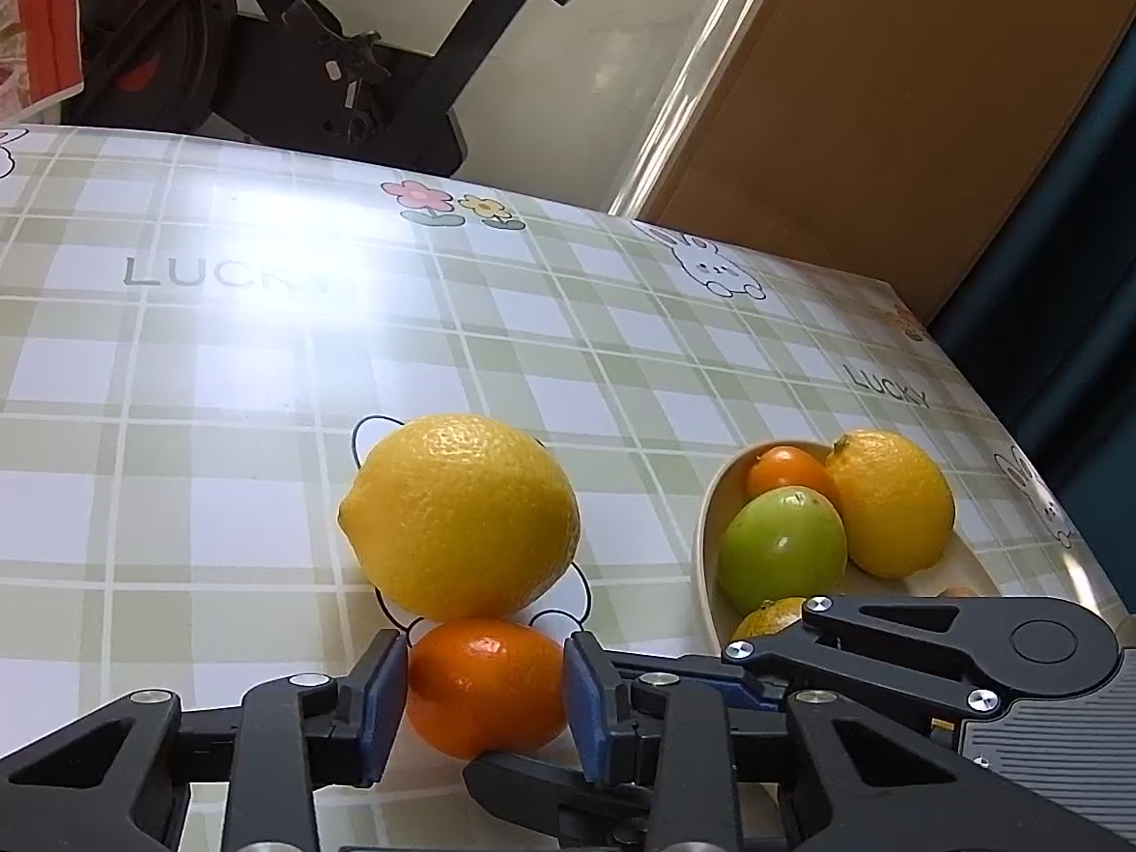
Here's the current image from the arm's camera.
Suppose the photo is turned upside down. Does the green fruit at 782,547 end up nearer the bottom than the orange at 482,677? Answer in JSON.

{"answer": "yes"}

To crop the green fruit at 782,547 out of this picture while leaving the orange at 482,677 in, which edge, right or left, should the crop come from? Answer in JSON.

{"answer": "right"}

